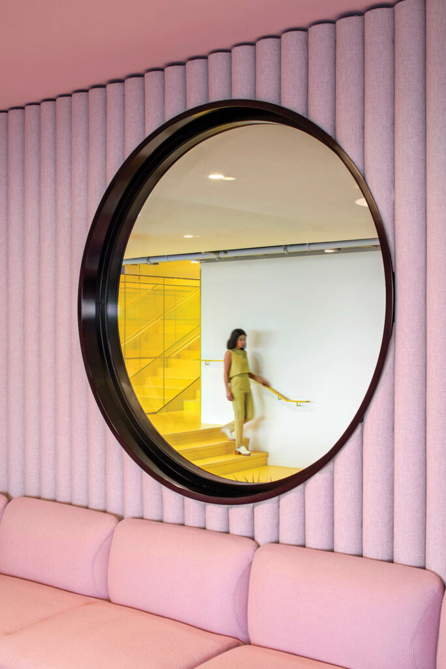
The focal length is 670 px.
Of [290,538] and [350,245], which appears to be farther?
[350,245]

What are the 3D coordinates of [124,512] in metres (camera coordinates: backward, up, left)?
(-2.99, -0.79, 0.44)

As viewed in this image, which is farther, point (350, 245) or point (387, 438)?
point (350, 245)

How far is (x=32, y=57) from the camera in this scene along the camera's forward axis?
2.75 metres

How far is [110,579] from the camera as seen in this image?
2719mm

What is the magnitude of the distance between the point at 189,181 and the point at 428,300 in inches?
59.8

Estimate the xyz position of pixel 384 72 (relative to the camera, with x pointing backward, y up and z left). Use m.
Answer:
(-2.24, 0.87, -0.54)

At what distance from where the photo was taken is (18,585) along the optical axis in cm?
288

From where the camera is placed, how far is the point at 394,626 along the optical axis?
1.98 metres

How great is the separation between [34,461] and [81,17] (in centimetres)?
207

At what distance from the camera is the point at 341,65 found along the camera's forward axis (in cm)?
233

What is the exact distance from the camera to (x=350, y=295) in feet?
11.4

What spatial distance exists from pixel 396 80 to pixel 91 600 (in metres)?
2.27

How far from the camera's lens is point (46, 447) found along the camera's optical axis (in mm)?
3320

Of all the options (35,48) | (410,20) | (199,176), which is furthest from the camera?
(199,176)

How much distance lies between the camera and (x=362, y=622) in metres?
2.04

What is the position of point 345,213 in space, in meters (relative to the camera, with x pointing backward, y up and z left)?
(-3.22, 0.58, -0.59)

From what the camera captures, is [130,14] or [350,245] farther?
[350,245]

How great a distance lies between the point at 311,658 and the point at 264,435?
4.65 feet

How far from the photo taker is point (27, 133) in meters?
3.40

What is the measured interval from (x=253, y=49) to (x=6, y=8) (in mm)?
905

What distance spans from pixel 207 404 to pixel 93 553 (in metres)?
1.02

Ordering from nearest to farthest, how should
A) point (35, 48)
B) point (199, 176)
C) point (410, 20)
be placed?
point (410, 20) < point (35, 48) < point (199, 176)
